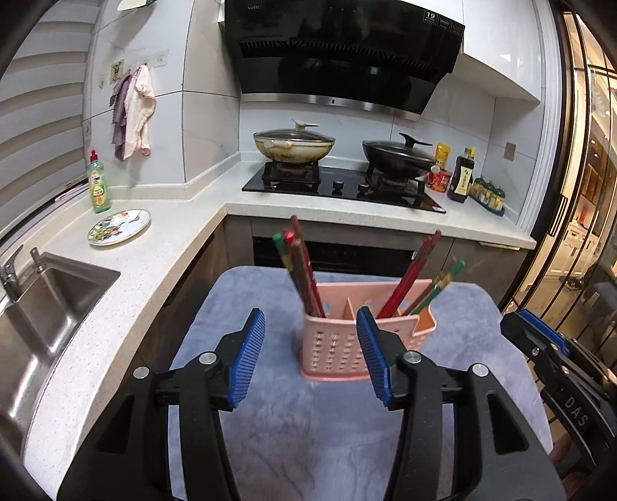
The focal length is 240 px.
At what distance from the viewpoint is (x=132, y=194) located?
666mm

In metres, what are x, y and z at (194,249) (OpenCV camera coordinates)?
(-0.267, 0.000, 0.507)

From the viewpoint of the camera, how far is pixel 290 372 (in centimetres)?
33.0

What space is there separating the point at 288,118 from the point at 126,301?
3.547 ft

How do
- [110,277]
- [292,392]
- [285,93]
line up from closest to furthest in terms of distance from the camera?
[292,392]
[110,277]
[285,93]

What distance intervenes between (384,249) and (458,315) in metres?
0.382

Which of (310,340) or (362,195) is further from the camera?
(362,195)

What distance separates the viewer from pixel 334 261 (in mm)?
815

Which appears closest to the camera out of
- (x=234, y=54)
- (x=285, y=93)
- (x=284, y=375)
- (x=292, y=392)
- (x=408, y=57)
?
(x=292, y=392)

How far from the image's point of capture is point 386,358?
0.251 ft

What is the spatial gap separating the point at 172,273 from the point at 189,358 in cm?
17.3

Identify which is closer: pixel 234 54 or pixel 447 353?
pixel 447 353

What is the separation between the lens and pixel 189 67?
0.491 m

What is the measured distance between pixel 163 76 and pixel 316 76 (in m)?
0.655

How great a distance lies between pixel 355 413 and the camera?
273mm

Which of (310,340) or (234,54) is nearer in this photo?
(310,340)

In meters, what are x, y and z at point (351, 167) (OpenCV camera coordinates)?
(0.222, -0.429, 1.170)

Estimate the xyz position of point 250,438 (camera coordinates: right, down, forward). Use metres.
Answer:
(-0.078, 0.248, 0.231)

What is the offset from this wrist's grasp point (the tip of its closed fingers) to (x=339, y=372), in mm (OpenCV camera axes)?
(44, 143, 181)

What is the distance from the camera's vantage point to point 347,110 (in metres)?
1.031

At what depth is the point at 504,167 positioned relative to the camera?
0.920m

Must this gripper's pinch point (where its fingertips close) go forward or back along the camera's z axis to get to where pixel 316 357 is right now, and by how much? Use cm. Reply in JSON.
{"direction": "forward", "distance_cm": 16.5}

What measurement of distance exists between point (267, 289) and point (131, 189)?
0.650m

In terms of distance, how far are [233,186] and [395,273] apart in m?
0.679

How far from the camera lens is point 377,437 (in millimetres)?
237

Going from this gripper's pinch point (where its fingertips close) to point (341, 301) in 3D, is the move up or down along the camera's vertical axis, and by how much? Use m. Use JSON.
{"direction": "down", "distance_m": 0.035}

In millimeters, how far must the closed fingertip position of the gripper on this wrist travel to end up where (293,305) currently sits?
332
